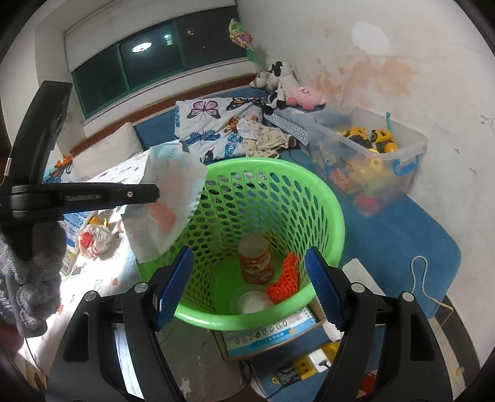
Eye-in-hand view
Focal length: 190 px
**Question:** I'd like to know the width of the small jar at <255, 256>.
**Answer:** Best guess: 60 millimeters.

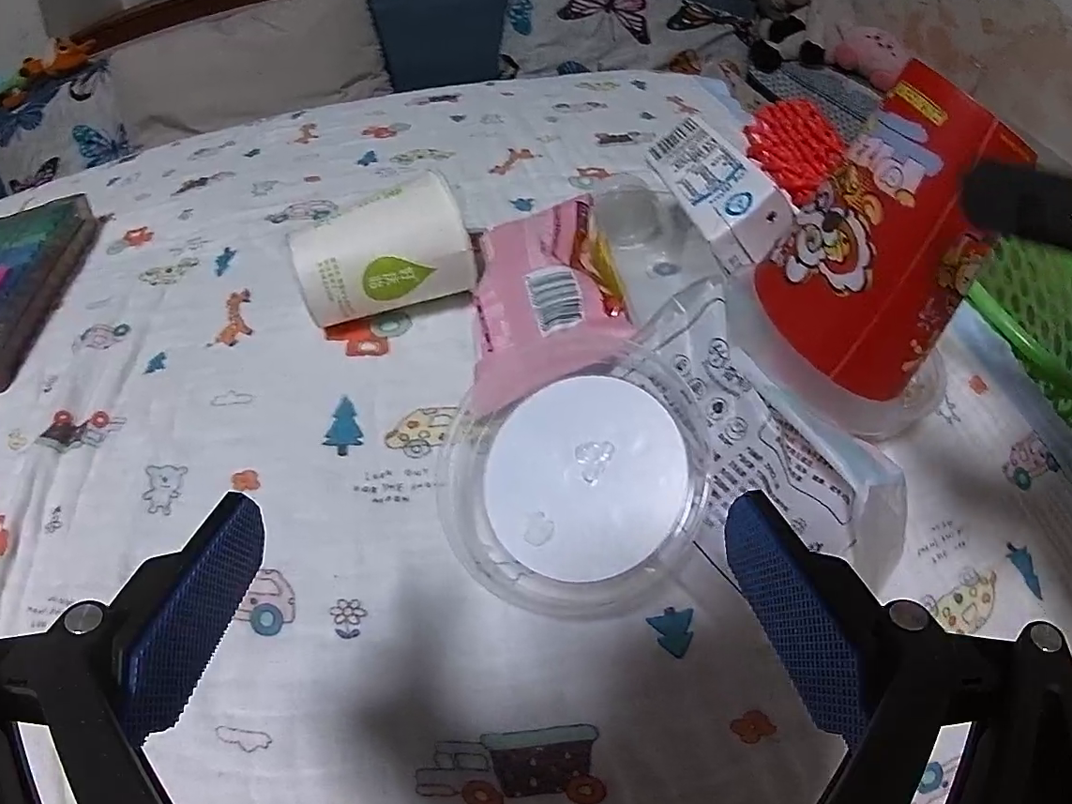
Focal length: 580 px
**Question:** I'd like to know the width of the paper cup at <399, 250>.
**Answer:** Best guess: 55 millimeters.

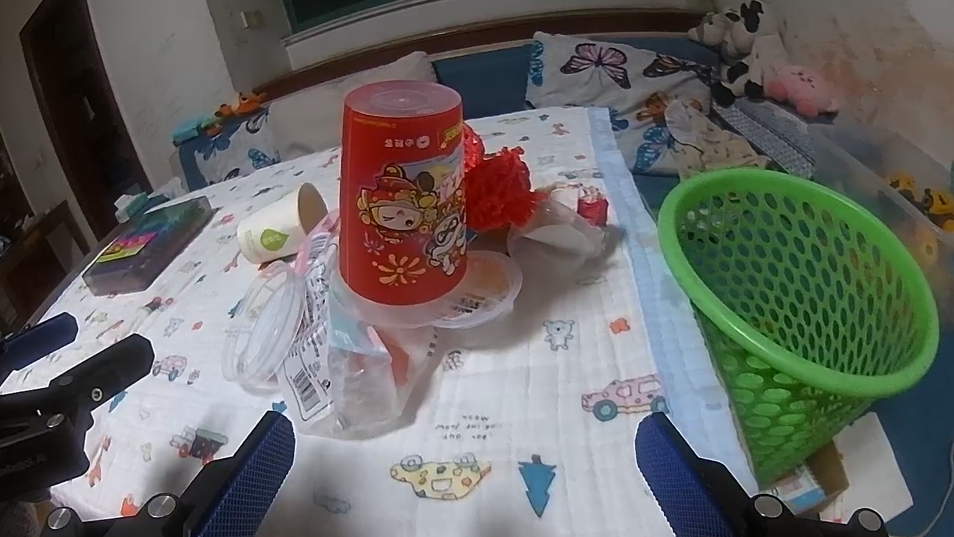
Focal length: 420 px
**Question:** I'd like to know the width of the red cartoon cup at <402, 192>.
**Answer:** Best guess: 61 millimeters.

